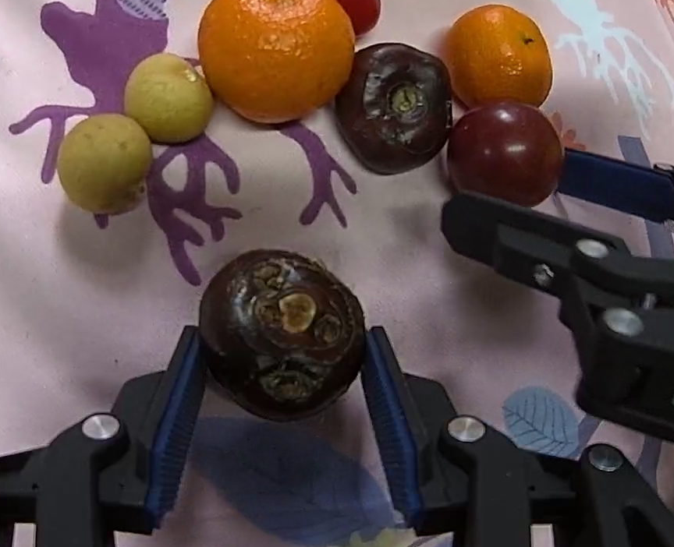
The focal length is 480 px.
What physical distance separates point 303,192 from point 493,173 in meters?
0.060

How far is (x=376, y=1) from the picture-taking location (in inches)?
5.79

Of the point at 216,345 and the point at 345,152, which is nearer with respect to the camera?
the point at 216,345

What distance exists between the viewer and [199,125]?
4.99 inches

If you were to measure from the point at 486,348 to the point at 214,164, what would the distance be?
110 millimetres

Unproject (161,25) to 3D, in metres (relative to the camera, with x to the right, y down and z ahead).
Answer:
(-0.059, -0.085, 0.141)

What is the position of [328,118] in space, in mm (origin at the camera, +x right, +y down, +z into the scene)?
(-2, -51, 154)

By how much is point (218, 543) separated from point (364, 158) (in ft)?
0.423

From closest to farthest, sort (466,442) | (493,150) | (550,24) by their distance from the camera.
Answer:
(466,442), (493,150), (550,24)

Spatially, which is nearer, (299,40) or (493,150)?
(299,40)

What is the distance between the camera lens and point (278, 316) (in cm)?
11.1

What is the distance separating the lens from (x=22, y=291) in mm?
118

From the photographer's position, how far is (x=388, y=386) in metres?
0.101

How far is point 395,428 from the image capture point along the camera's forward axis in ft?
0.295

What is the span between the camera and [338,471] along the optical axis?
0.139m

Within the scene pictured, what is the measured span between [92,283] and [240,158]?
0.059 meters

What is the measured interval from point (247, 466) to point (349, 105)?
0.113 metres

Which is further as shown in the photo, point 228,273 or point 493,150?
point 493,150

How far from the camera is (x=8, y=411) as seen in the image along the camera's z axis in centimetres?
11.1

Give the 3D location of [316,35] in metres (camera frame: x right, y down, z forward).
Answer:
(-0.005, -0.064, 0.119)

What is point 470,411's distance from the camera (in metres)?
0.155

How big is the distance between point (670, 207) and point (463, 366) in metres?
0.094

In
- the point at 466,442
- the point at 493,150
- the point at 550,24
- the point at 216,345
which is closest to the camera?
the point at 466,442
